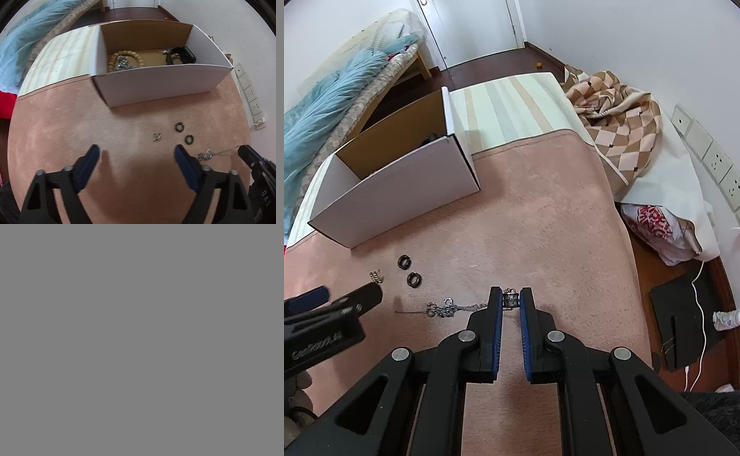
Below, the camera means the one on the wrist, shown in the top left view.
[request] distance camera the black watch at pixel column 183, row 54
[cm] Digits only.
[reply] 17
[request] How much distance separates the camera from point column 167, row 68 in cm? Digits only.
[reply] 10
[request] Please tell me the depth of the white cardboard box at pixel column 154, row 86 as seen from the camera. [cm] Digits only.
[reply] 12
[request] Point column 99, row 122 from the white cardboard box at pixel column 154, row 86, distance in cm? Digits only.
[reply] 9
